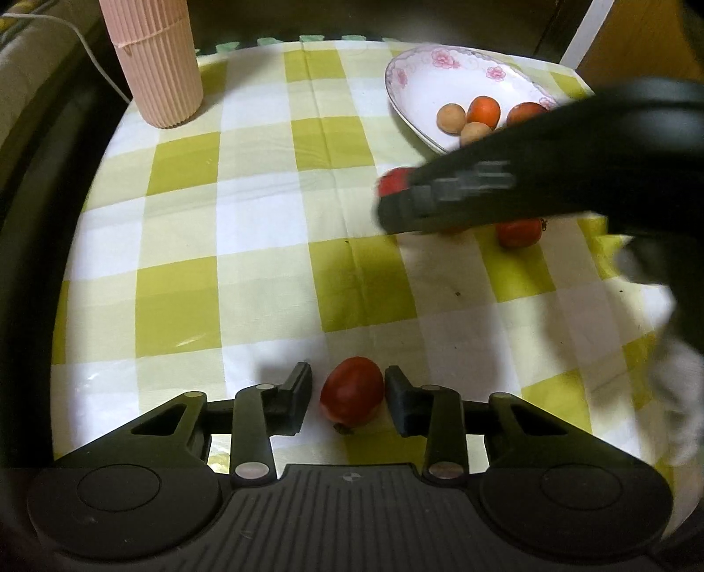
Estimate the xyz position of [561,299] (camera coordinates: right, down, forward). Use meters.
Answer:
(0.151, 0.002, 0.203)

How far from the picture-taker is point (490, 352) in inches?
7.27

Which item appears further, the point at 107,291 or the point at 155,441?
the point at 107,291

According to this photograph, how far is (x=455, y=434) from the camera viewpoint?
7.4 centimetres

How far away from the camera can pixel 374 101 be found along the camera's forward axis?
0.804 feet

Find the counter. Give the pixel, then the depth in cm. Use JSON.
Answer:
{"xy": [185, 264], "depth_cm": 18.0}

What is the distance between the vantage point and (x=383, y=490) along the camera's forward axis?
56mm

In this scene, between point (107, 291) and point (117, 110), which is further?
point (117, 110)

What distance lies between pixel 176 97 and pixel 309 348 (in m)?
0.212

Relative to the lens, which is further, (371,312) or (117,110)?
(117,110)

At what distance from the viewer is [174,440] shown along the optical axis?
68 mm

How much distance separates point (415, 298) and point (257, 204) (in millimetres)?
115

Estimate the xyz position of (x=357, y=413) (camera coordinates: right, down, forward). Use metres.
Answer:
(0.002, 0.051, 0.140)

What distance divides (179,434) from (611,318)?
284mm

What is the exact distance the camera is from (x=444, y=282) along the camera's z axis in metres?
0.197

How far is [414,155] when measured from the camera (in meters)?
0.228

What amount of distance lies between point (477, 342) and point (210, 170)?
21.1 centimetres

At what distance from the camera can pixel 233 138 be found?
21.7cm

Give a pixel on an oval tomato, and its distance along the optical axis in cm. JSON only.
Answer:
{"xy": [352, 394], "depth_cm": 14.0}
